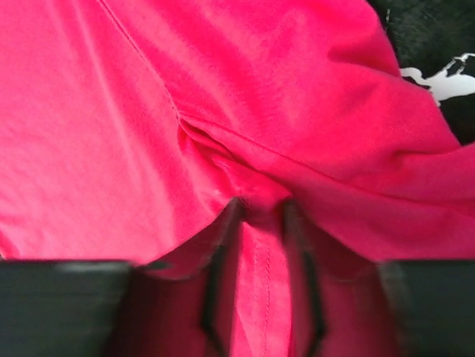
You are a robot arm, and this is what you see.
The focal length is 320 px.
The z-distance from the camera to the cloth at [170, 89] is 16 cm.
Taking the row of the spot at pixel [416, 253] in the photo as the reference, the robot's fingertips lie above it.
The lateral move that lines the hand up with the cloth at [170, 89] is 4 cm to the left.
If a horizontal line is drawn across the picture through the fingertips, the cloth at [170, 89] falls above it.
